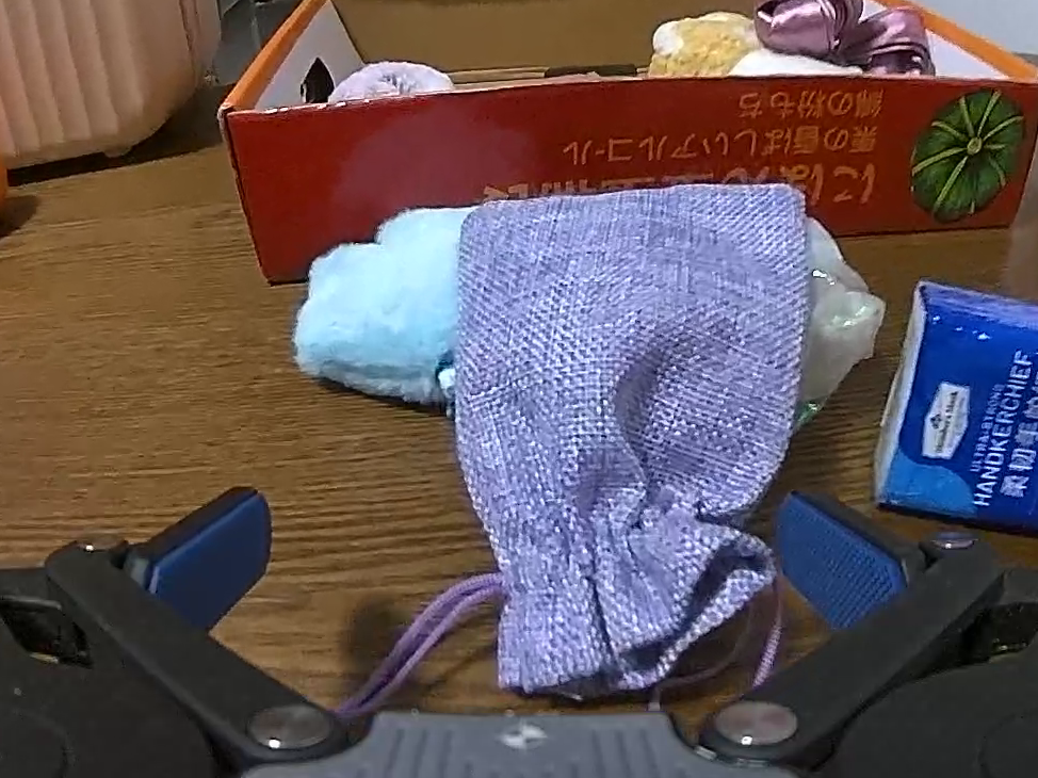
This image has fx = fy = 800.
Is the width of the lilac drawstring pouch greater than 6 inches? Answer yes or no. Answer: No
Which is it in the photo: is the lilac drawstring pouch up or down from the mauve satin scrunchie? Answer: down
which direction does the lilac drawstring pouch need to be dragged to reach the blue handkerchief tissue pack, right or left? Answer: right
To reach the mauve satin scrunchie, does the lilac drawstring pouch need to go left or right, judging by the image? Answer: right
If the lilac drawstring pouch stays put, does the mauve satin scrunchie need a nudge closer to the camera or farther from the camera to meet it? Answer: closer
With the camera as the reference point, is the mauve satin scrunchie closer or farther than the blue handkerchief tissue pack? Answer: farther
Which direction on screen, down or up, brings the blue handkerchief tissue pack to the mauve satin scrunchie? Answer: up
